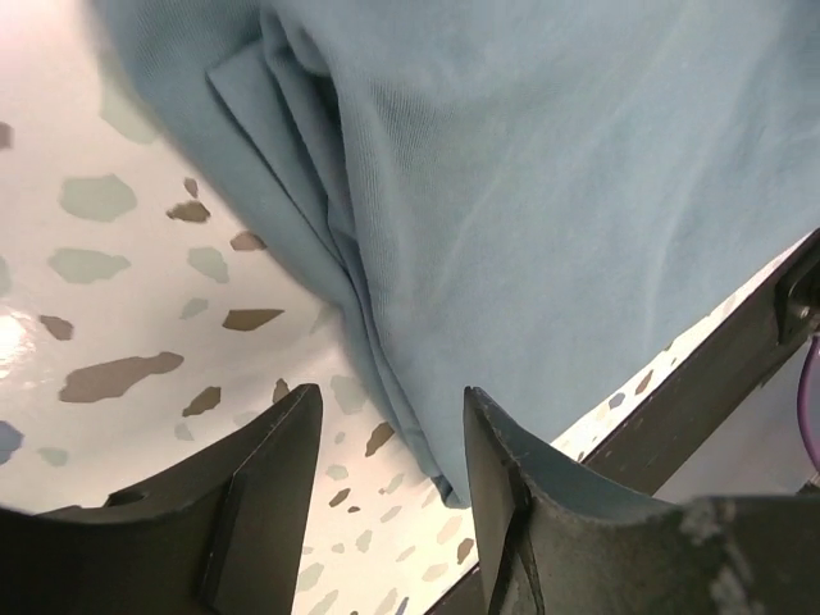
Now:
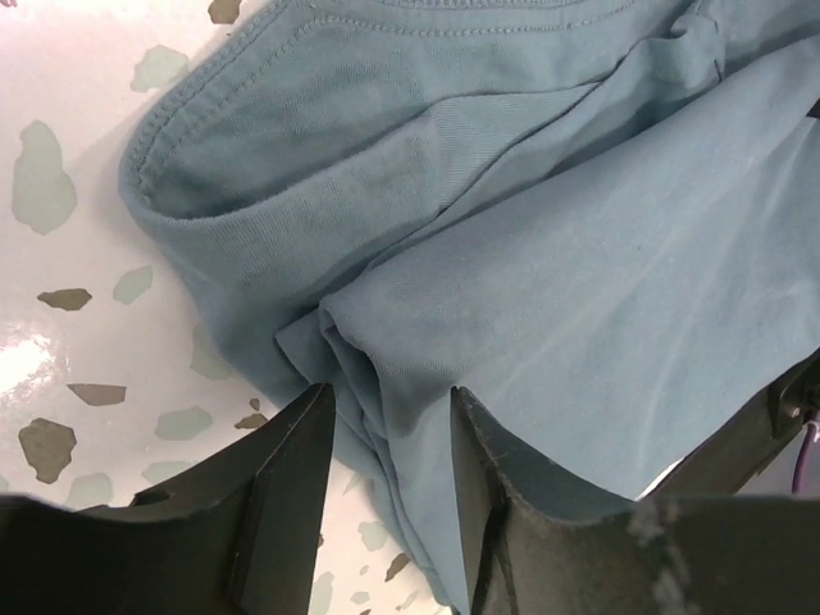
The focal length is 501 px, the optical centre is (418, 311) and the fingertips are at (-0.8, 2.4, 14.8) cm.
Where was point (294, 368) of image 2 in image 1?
[238, 126]
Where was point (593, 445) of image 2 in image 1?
[598, 291]
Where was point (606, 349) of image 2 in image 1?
[611, 170]
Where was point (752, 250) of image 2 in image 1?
[771, 84]
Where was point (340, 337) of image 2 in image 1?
[292, 61]
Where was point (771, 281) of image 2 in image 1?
[793, 121]
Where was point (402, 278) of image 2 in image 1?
out of view
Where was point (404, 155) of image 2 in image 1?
out of view
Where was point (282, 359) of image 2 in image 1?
[222, 111]
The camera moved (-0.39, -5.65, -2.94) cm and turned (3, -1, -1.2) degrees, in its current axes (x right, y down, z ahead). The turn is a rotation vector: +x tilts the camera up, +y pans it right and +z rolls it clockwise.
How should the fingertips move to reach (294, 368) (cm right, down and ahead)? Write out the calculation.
Match in image 1: (238, 126)
Lens distortion: small
Corrected for the turn = (238, 126) rotated by (-3, 1, 1.2) degrees = (254, 153)
Shift in y = 153 − 368 = -215 px
Pixels from centre = 153 − 311 = -158 px
Depth = (focal length × move down − pixels from centre × move ahead) / shift = (501 × (-5.65) − (-158) × (-2.94)) / (-215) = (-2830.65 − 464.52) / (-215) = -3295.17 / (-215) = 15.3 cm
Right of the camera = (x − centre x) × depth / focal length = (294 − 418) × 15.3 / 501 = -3.8 cm
Down from the camera = (y − centre y) × depth / focal length = (368 − 311) × 15.3 / 501 = 1.7 cm
From the fingertips = (right, down, depth) − fingertips = (-3.8, 1.7, 15.3) − (-0.8, 2.4, 14.8) = (-3.0, -0.7, 0.5) cm
Would the fingertips close on that exact spot? maybe
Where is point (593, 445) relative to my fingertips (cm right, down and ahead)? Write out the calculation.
Match in image 1: (598, 291)
Lens distortion: small
Corrected for the turn = (598, 291) rotated by (-3, 1, 1.2) degrees = (608, 321)
Shift in y = 321 − 445 = -124 px
Pixels from centre = 321 − 311 = 10 px
Depth = (focal length × move down − pixels from centre × move ahead) / shift = (501 × (-5.65) − 10 × (-2.94)) / (-124) = (-2830.65 − (-29.4)) / (-124) = -2801.25 / (-124) = 22.6 cm
Right of the camera = (x − centre x) × depth / focal length = (593 − 418) × 22.6 / 501 = 7.9 cm
Down from the camera = (y − centre y) × depth / focal length = (445 − 311) × 22.6 / 501 = 6.0 cm
From the fingertips = (right, down, depth) − fingertips = (7.9, 6.0, 22.6) − (-0.8, 2.4, 14.8) = (8.7, 3.6, 7.8) cm
Would the fingertips close on that exact spot? no
